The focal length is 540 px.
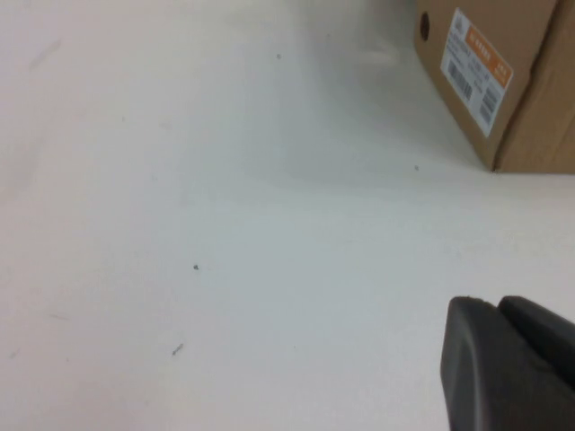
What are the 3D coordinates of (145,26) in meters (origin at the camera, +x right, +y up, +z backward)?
(-0.123, 0.178, -0.484)

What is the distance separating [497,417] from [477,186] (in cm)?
29.4

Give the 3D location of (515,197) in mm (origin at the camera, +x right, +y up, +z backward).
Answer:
(142, 19, -339)

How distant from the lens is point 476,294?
10.84 inches

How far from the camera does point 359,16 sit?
21.64 inches

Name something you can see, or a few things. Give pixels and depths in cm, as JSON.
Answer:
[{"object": "box", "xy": [539, 100], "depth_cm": 31.8}]

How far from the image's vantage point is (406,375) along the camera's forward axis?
9.28 inches

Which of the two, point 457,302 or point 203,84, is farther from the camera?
point 203,84

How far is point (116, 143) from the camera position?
347 mm

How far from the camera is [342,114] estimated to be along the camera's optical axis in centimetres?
40.0

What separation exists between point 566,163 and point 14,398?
1.104 ft

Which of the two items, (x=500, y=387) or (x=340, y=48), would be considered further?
(x=340, y=48)

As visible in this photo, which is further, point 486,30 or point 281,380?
point 486,30

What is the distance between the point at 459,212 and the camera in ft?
1.061

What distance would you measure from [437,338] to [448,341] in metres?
0.146

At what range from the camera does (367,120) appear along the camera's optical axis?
1.301 ft

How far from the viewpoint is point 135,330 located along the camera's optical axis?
24.1 centimetres

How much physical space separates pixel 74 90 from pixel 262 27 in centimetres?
19.6
